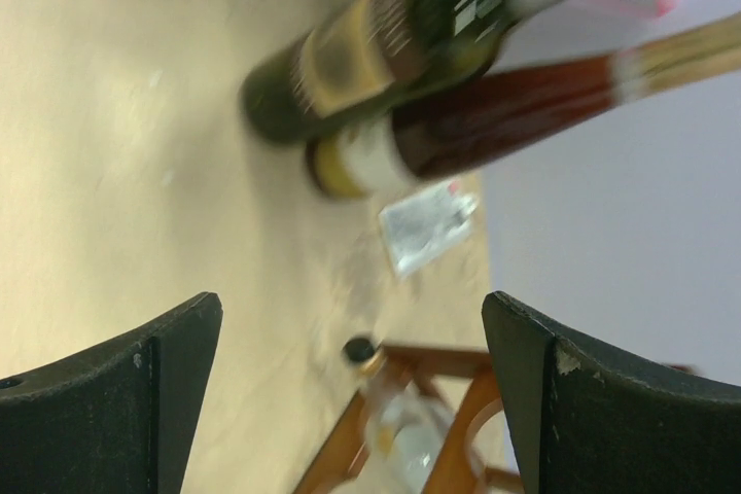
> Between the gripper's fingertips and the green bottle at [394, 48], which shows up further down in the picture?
the gripper's fingertips
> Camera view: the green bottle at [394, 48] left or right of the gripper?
right
